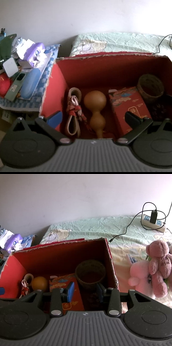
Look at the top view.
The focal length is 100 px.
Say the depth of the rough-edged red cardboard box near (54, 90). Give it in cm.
21.7 centimeters.
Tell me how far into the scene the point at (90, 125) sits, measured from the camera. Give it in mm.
232 millimeters.
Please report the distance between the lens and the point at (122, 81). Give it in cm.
27.7 centimeters.
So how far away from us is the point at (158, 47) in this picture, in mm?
407 millimeters.
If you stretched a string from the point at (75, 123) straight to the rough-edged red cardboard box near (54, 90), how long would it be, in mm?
93 millimeters.
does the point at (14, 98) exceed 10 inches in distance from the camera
Yes.
